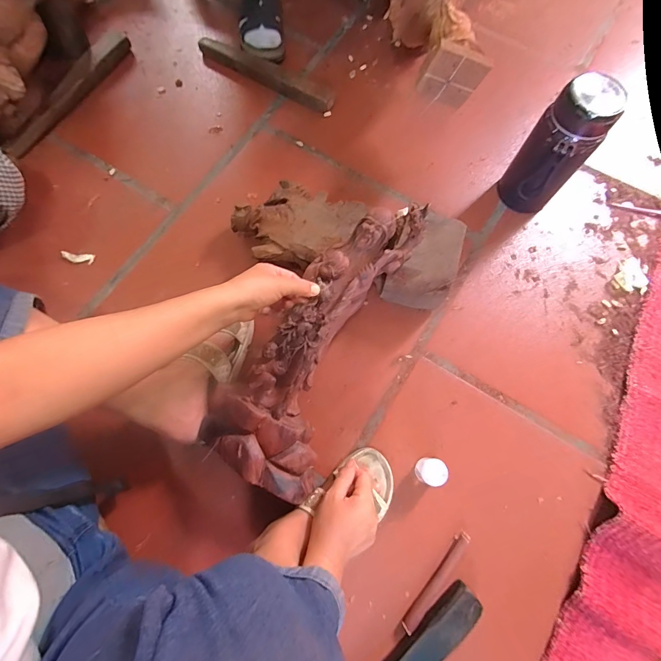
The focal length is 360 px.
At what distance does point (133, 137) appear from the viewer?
0.755 metres

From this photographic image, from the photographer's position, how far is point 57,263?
0.654 m

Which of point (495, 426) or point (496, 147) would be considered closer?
point (495, 426)

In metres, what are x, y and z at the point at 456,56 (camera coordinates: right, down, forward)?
(0.183, -0.397, 0.519)

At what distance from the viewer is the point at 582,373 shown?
58.6 cm

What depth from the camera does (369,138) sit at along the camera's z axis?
744 mm

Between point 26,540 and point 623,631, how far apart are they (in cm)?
69.5

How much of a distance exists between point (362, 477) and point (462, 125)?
0.690 m

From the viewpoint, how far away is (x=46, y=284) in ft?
2.112

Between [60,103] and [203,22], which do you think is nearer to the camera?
[60,103]

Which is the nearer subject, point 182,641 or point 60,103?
point 182,641

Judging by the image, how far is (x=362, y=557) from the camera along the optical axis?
52.0 centimetres

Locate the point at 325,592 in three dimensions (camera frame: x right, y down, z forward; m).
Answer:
(-0.003, 0.192, 0.262)

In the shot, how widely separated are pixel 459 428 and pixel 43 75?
114.9 centimetres

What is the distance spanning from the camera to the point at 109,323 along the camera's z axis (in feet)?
1.113

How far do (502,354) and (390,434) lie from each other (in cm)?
23.2

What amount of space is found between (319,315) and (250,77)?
631mm

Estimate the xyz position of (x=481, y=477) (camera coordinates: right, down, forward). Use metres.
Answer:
(0.230, 0.224, 0.546)

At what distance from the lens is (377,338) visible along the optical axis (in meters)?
0.608

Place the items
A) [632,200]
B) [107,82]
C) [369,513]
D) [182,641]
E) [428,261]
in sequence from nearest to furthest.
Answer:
1. [182,641]
2. [369,513]
3. [428,261]
4. [632,200]
5. [107,82]

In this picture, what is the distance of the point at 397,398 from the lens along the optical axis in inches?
22.93

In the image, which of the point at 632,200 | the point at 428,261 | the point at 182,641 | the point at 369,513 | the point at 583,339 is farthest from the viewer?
the point at 632,200

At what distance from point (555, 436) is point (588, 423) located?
5.9 cm
